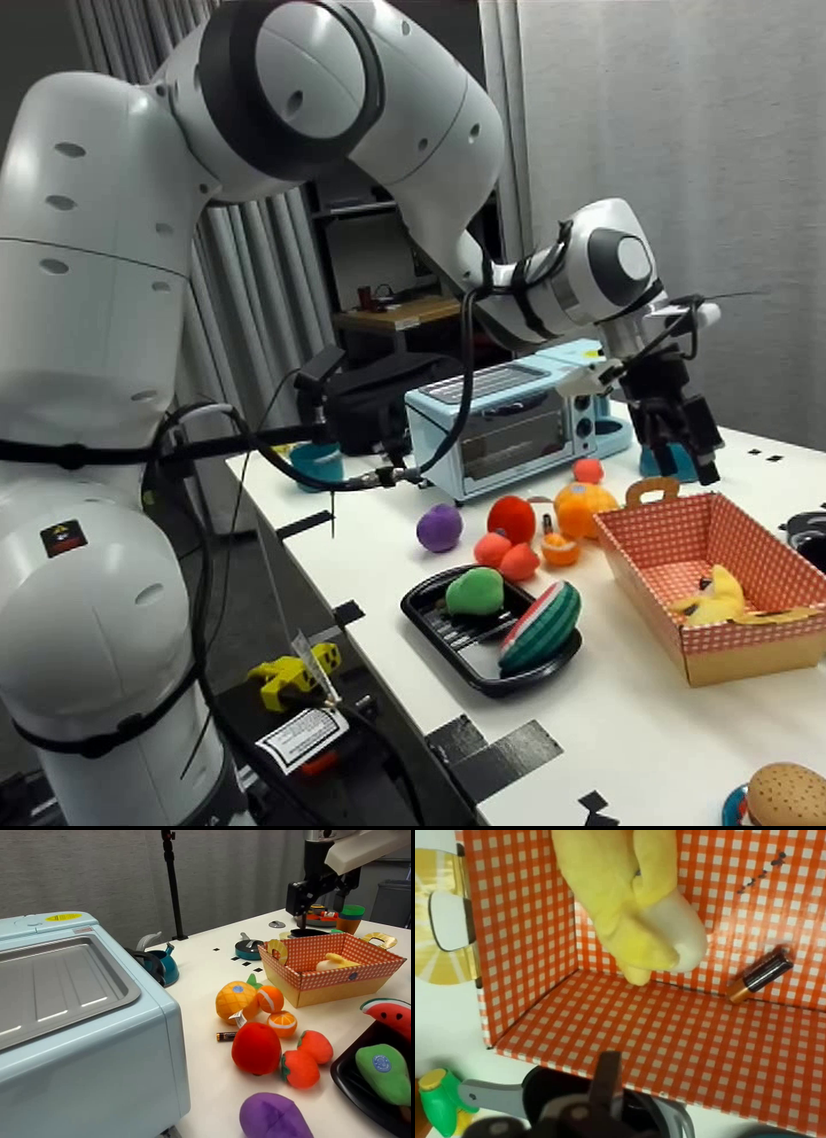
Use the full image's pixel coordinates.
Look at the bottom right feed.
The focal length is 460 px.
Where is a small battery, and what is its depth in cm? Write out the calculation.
Pixel: (762, 976)
Edges: (726, 996), (789, 954)
Size in the image = √((789 − 726)² + (996 − 954)²) = 76 px
Physical size ≈ 5.1 cm
Depth = focal length × physical size / size in the image = 460 × 5.1 / 76 = 30.9 cm
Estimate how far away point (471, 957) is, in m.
0.27
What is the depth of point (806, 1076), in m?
0.28
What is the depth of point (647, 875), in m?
0.27
